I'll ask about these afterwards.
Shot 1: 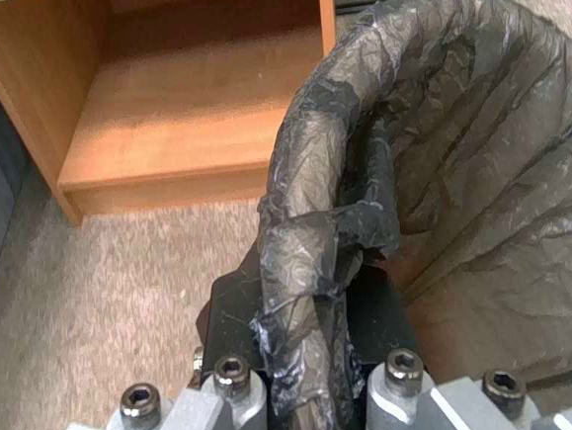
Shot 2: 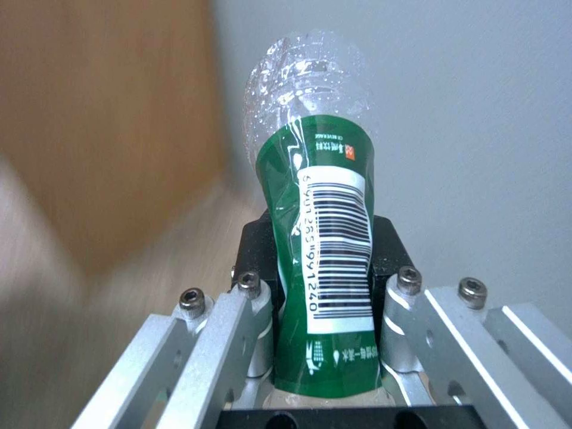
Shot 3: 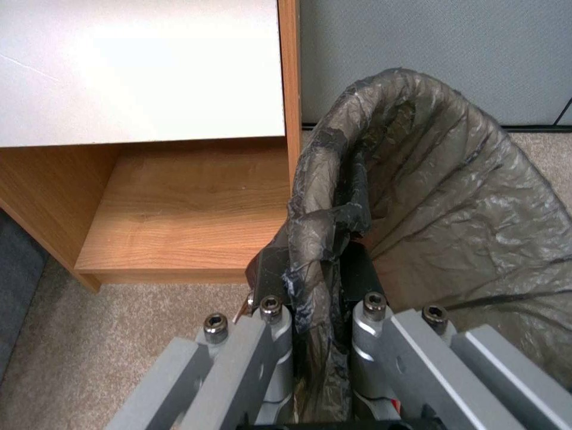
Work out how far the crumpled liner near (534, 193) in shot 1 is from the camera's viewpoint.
197 mm
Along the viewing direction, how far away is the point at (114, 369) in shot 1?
519 mm
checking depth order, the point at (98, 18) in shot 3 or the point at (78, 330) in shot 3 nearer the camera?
The point at (98, 18) in shot 3
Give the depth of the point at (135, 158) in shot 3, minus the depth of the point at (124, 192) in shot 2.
85 mm
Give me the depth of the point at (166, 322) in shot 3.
462 mm
